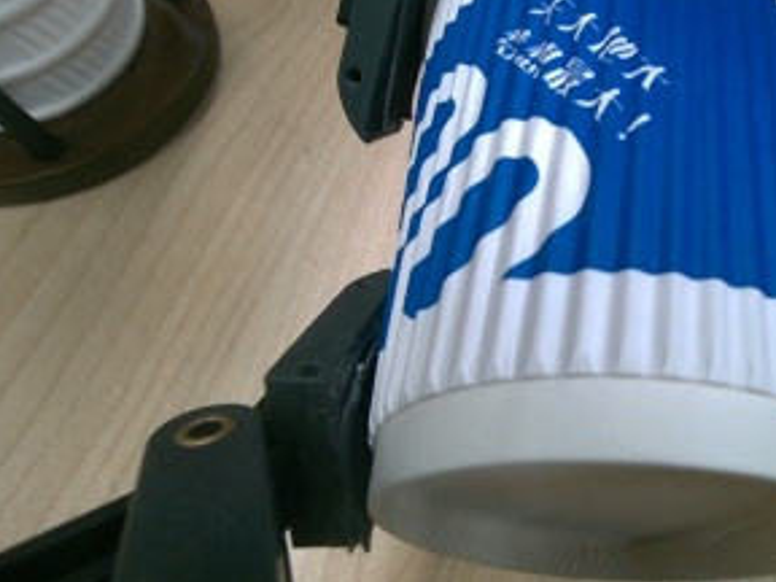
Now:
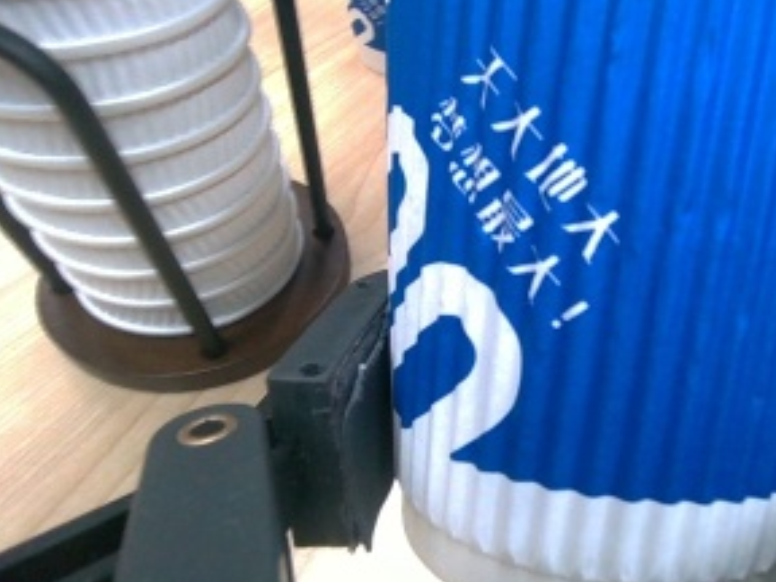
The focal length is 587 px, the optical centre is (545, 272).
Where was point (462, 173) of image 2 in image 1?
moved
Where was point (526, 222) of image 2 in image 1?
moved
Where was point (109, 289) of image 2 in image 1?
out of view
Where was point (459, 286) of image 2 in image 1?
moved
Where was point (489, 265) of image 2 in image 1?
moved
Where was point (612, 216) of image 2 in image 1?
moved
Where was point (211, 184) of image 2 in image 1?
out of view
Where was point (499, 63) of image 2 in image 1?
moved
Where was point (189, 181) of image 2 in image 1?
out of view
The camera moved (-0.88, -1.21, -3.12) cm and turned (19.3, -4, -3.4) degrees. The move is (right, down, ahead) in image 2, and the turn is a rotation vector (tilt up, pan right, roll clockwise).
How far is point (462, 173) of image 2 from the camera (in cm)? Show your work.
Match in image 1: it moved, so can't triangulate
Estimated depth ~ 5.5 cm
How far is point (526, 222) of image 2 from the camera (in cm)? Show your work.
Match in image 1: it moved, so can't triangulate
Estimated depth ~ 5.4 cm
